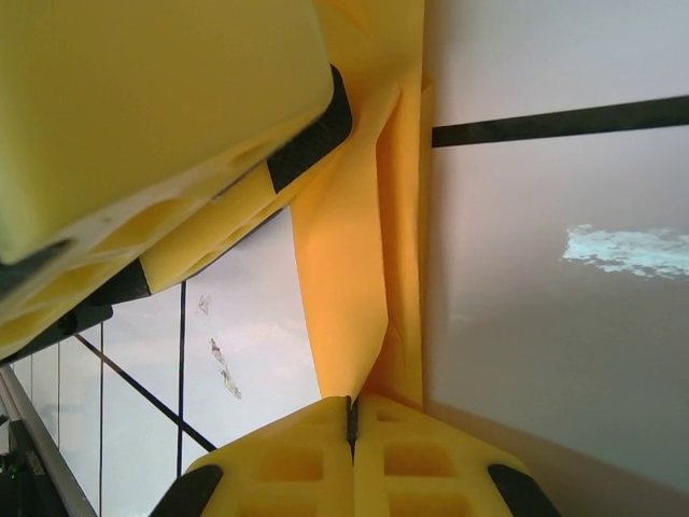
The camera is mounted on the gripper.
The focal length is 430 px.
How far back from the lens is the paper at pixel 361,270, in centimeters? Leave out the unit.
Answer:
9.1
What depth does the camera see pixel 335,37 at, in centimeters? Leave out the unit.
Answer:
8.9
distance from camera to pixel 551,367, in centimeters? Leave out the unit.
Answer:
7.0
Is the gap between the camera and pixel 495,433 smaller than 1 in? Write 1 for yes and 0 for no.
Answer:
0
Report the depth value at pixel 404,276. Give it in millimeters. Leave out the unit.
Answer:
85
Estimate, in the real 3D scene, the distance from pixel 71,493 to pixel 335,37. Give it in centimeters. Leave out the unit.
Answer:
35.8
